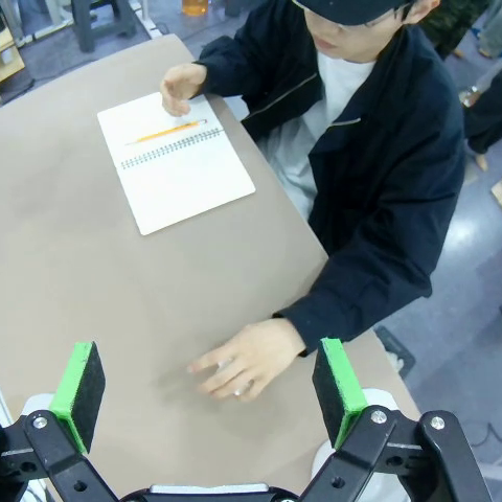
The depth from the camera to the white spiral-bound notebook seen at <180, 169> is 65 centimetres.
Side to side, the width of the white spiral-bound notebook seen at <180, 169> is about 21 centimetres.
